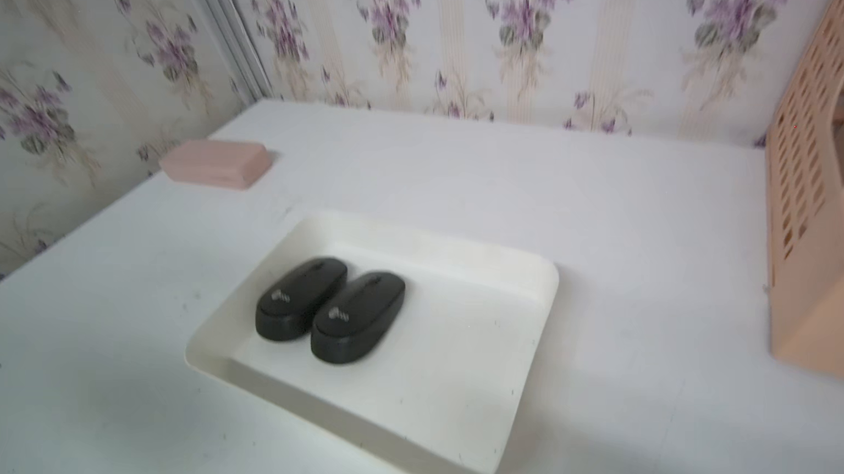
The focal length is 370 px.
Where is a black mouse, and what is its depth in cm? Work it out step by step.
Location: (354, 318)
Opposite edges: (321, 359), (392, 273)
Span in pixels = √((392 - 321)² + (359 - 273)²) = 112 px
Actual span ≈ 9.4 cm
Depth = focal length × actual span / span in pixels = 370 × 9.4 / 112 = 31.1 cm
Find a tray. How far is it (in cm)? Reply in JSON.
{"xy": [423, 403], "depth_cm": 28.6}
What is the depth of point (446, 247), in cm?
35.2
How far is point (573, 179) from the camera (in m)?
0.44
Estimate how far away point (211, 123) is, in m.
0.70
